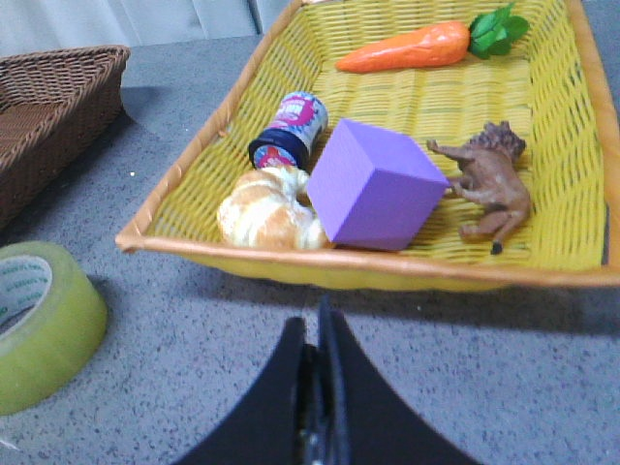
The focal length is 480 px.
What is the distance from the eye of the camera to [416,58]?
486 mm

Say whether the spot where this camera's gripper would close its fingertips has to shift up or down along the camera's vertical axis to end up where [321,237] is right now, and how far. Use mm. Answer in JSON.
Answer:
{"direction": "up", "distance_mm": 21}

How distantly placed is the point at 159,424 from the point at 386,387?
0.772 feet

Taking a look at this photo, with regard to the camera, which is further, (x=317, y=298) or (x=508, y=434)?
(x=317, y=298)

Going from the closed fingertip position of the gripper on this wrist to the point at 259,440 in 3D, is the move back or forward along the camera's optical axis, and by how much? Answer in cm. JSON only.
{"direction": "back", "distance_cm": 5.0}

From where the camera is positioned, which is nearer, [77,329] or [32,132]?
[77,329]

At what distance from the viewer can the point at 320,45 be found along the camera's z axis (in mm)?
548

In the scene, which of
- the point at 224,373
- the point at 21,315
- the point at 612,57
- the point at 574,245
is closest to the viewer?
the point at 574,245

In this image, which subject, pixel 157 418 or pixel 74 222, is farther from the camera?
pixel 74 222

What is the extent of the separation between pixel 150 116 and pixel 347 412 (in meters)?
0.559

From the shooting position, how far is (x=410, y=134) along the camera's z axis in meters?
0.438

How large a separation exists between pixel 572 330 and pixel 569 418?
54 mm

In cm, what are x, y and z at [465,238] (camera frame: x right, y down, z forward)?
(10.9, 1.2, 33.0)

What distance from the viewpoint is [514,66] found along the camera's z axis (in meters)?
0.472

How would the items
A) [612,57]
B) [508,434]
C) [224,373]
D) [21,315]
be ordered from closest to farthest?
[508,434] < [224,373] < [21,315] < [612,57]

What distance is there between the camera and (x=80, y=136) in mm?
514

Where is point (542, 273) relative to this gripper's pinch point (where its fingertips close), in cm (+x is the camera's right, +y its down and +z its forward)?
(11.1, -0.7, 11.5)

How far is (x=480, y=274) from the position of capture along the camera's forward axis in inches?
9.26

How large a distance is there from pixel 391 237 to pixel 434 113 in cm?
18.9

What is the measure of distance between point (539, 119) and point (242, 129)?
0.825 feet

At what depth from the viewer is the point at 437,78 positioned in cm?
48.4

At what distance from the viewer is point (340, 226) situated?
0.963ft

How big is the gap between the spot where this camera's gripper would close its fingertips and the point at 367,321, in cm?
19.2

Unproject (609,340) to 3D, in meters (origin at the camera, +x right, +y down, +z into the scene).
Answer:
(0.167, 0.066, 0.265)

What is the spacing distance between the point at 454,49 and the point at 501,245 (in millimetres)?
260

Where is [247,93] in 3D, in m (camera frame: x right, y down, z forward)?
(-0.056, -0.120, 0.451)

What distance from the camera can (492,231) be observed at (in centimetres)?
31.7
